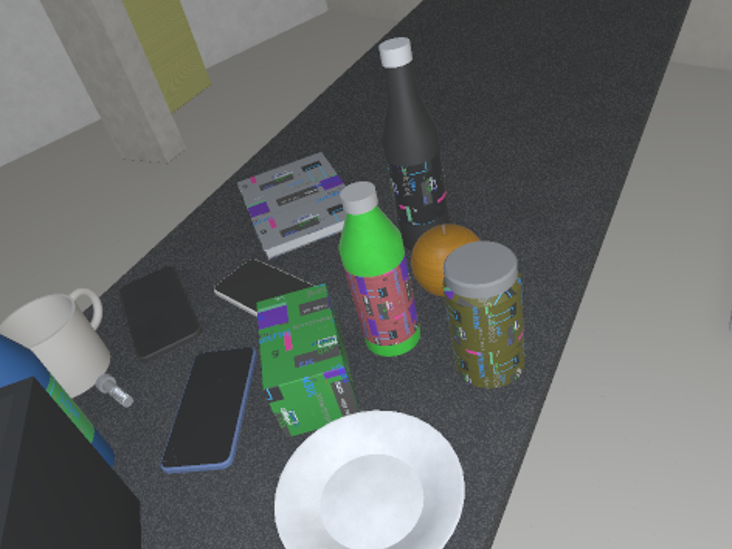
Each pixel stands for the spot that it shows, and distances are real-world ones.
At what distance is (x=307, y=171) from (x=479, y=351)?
47.5 centimetres

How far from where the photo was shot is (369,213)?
505 millimetres

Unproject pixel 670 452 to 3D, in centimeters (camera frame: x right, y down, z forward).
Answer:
(63.7, 37.1, 126.6)

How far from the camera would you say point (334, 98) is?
1.11 metres

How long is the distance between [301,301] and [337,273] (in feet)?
0.46

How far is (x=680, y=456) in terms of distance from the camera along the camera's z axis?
4.115ft

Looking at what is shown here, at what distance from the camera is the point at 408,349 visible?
1.935 ft

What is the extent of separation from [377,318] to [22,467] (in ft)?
1.01

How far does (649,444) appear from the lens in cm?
128.9

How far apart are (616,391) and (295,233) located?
0.98m

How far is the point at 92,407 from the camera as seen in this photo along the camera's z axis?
2.029ft

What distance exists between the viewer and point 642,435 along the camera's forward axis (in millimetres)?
1308

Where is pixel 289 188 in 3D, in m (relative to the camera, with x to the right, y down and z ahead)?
(-0.110, -0.123, 0.857)

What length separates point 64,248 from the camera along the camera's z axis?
8.066 ft

